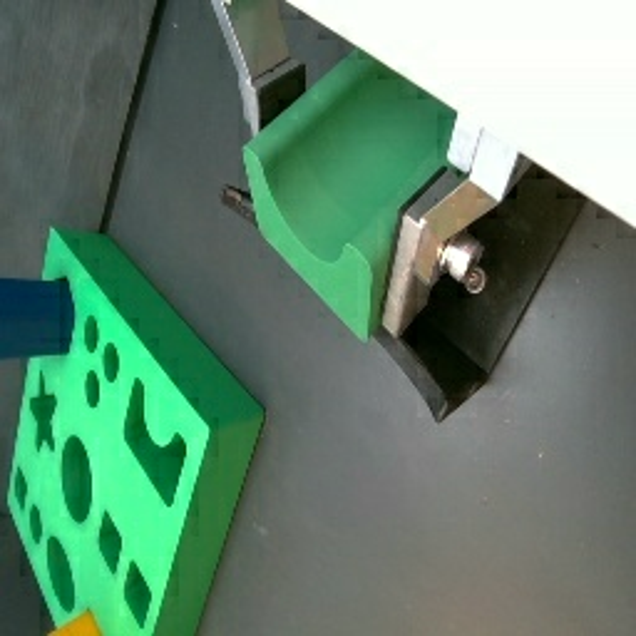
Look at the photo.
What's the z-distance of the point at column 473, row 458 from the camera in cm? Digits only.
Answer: 18.9
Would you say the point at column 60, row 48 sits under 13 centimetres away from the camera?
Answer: no
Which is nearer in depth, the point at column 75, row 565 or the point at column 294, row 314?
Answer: point at column 294, row 314
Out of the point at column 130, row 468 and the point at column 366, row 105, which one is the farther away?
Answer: point at column 130, row 468
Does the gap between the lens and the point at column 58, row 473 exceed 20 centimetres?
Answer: yes
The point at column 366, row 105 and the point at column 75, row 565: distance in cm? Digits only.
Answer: 34.0
